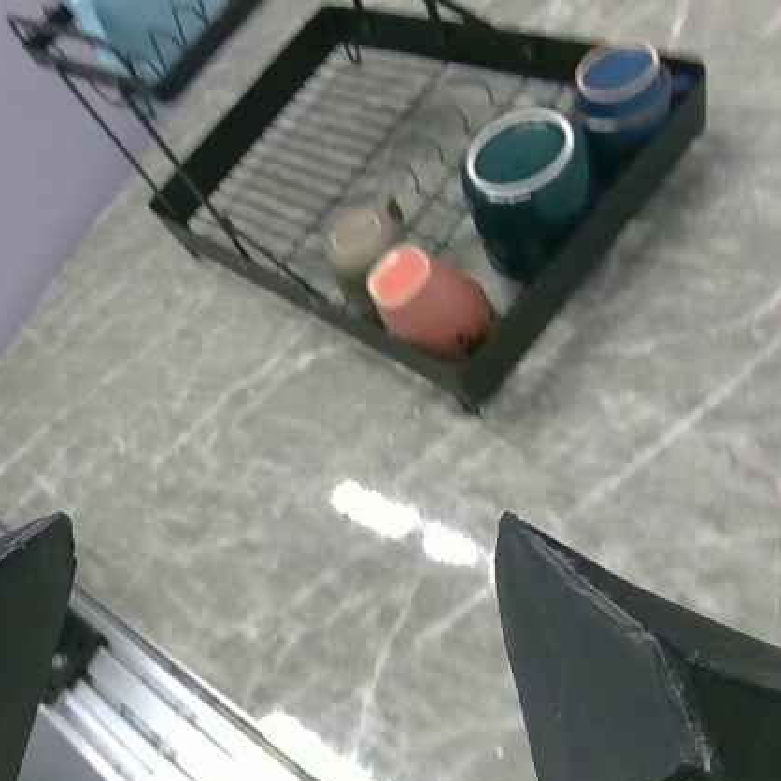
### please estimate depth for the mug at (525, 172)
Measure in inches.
Roughly 18.5 inches from the viewpoint.

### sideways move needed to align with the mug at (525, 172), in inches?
Probably 5.7 inches to the right.

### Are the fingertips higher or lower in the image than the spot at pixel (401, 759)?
The fingertips are higher in the image.

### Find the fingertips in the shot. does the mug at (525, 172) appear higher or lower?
The mug at (525, 172) is higher in the shot.

